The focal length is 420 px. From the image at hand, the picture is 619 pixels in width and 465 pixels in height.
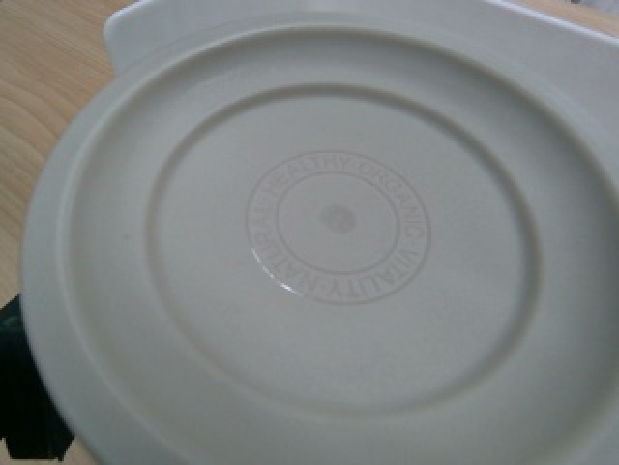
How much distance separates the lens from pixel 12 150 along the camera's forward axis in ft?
0.808

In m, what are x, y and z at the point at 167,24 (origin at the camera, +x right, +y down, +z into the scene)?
(-0.064, -0.094, 0.183)

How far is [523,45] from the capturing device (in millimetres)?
190

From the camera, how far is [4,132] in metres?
0.255

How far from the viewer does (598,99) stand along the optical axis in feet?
0.604

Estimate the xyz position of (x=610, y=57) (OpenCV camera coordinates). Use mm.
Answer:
(116, -68, 175)

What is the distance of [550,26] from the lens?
18.1 centimetres

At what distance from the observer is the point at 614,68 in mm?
176

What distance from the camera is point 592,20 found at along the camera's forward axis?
0.365m

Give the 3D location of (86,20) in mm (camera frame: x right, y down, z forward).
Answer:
(-189, -180, 338)

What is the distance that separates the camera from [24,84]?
28.6 cm

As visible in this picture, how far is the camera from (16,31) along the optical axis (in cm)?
32.4
